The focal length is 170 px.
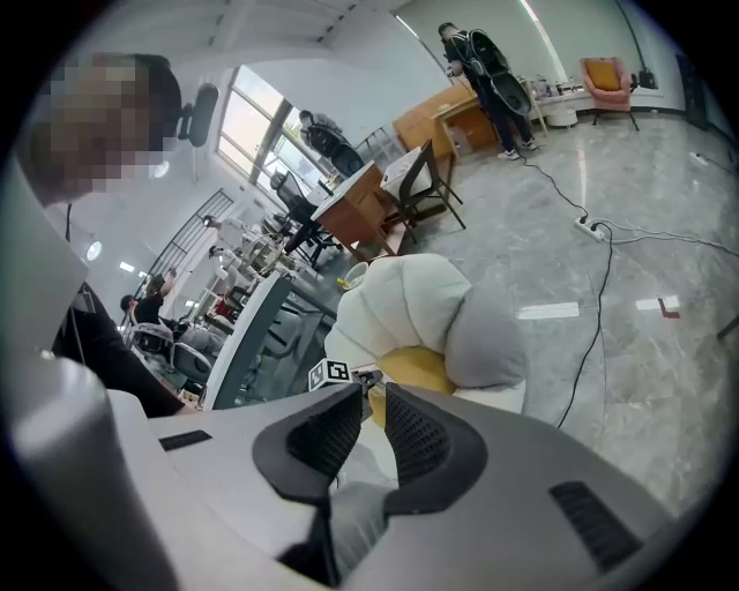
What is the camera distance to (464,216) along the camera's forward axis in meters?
1.399

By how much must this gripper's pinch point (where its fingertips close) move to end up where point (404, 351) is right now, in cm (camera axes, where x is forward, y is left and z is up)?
(65.1, -15.6, -18.7)

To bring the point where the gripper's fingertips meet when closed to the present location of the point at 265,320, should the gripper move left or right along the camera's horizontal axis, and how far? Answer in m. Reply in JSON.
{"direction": "left", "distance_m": 0.485}

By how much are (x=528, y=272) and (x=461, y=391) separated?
2.647 ft

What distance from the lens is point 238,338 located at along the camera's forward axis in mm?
636

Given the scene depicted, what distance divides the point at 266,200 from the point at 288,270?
15.241 ft

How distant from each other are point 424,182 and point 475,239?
584mm

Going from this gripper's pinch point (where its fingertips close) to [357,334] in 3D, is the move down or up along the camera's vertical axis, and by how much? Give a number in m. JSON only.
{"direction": "down", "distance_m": 0.120}

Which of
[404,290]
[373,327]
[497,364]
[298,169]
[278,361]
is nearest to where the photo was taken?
[497,364]

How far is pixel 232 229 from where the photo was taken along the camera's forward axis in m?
2.125

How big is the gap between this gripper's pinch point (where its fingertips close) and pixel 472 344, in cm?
42.9

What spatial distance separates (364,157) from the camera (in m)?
2.898

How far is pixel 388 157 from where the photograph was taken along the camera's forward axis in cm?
277.9

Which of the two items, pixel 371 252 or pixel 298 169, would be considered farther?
pixel 298 169

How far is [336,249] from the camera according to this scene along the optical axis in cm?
225.8

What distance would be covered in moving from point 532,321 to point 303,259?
113.81 inches

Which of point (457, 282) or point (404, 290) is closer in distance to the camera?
point (457, 282)

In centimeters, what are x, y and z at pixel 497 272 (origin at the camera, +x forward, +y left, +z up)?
(93.1, -77.3, 15.7)

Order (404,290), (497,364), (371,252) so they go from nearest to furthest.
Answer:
(497,364) < (404,290) < (371,252)

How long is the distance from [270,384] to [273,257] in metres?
1.463

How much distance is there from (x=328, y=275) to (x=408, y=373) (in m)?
1.537

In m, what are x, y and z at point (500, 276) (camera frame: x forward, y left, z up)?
(0.907, -0.779, 0.133)

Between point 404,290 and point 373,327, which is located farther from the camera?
point 373,327

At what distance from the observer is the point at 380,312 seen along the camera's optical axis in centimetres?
73.9

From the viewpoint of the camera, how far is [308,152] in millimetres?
3721

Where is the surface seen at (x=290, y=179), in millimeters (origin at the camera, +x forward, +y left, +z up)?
(1755, 986, 1446)

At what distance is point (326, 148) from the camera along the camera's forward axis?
220.5cm
